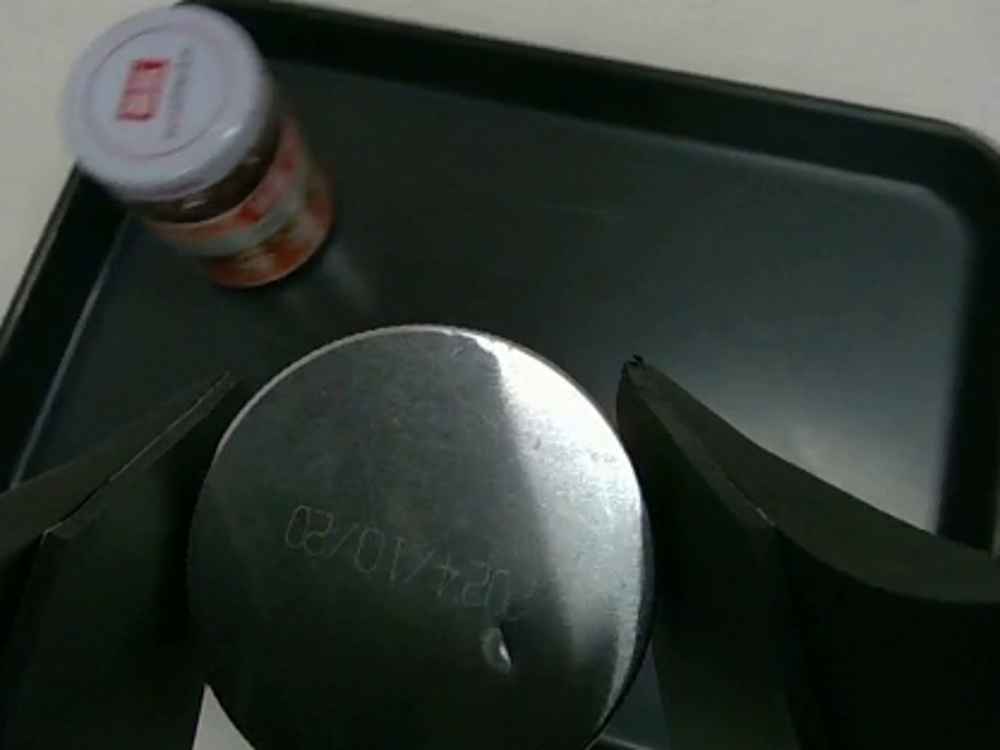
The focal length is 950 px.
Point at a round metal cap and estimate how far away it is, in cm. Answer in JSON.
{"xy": [420, 549], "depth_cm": 10.1}
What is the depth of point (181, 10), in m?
0.290
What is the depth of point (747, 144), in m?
0.352
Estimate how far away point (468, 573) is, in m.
0.100
